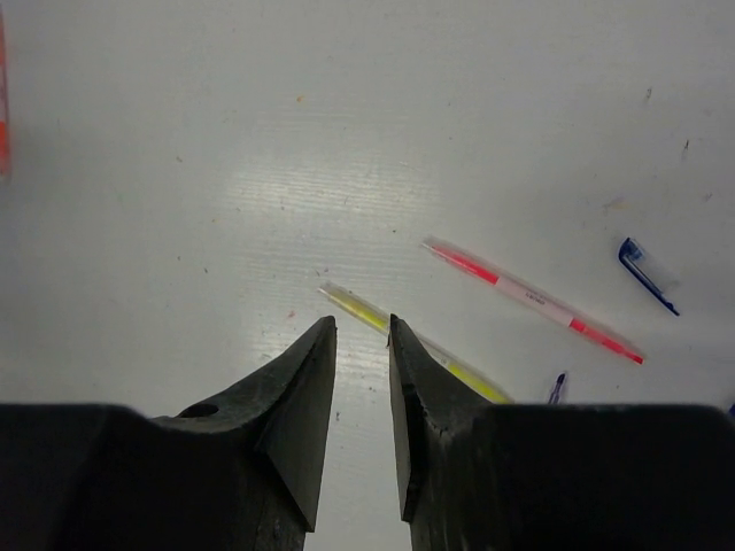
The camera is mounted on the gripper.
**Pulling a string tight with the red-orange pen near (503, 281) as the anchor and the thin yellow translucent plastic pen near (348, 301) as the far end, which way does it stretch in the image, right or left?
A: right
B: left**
B

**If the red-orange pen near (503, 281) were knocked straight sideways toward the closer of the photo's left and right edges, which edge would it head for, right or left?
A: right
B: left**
A

